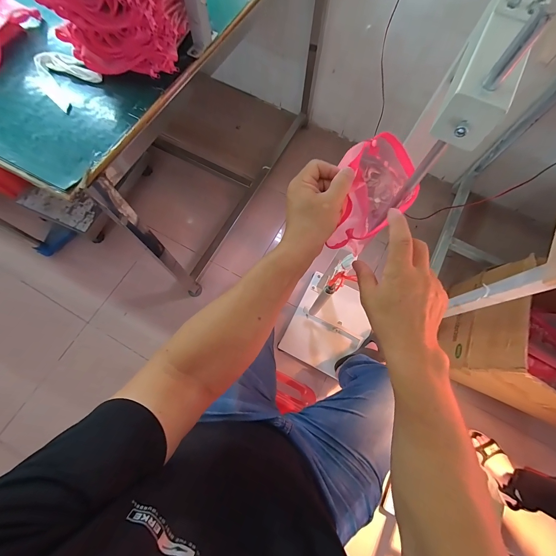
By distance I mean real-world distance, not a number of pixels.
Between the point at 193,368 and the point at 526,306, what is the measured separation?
97.8 cm

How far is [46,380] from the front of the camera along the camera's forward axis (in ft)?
3.570

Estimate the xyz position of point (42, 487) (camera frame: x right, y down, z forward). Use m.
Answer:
(-0.155, 0.138, 0.173)

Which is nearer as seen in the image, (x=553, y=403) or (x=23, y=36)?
(x=23, y=36)

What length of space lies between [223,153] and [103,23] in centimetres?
117.6

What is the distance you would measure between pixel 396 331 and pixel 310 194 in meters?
0.187

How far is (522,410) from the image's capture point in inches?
38.12

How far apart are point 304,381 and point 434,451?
862mm

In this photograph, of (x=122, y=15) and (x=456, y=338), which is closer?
(x=122, y=15)

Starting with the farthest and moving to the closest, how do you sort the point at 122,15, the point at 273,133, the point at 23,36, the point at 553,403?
1. the point at 273,133
2. the point at 553,403
3. the point at 23,36
4. the point at 122,15

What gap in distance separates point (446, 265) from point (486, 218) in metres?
0.528

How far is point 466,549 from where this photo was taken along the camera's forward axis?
0.742 feet

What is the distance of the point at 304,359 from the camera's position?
109.6 centimetres

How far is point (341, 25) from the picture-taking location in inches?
44.35

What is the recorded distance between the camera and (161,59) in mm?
524

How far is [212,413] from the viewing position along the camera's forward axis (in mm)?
479

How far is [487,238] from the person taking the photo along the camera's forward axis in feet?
4.940

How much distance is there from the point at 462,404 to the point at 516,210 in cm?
101.0

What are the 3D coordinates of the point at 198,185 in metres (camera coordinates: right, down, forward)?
(-0.493, -0.574, 1.645)

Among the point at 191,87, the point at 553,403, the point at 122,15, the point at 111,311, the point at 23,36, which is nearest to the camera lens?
the point at 122,15

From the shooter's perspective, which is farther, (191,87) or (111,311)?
(191,87)

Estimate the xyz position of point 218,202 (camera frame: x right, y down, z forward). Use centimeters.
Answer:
(-39.1, -50.2, 174.7)

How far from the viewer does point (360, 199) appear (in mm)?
437
